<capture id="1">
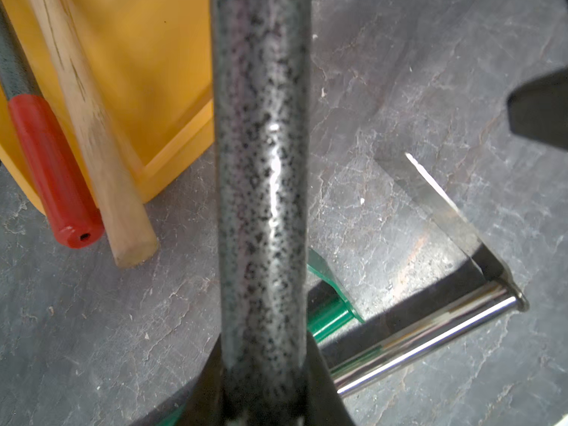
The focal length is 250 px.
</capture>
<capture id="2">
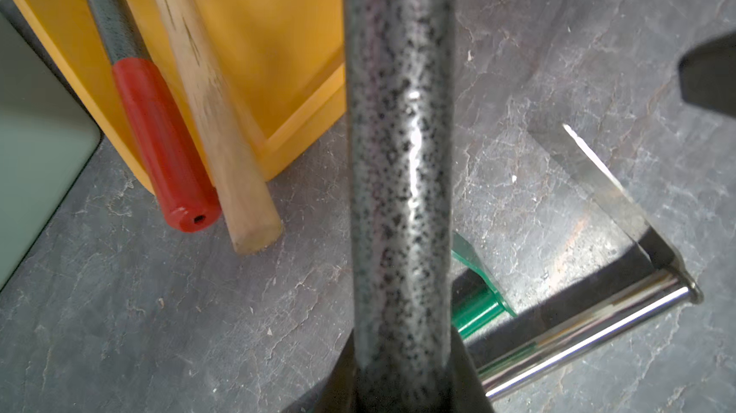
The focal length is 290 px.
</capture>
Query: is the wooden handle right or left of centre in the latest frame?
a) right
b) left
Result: b
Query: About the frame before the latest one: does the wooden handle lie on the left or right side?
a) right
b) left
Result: b
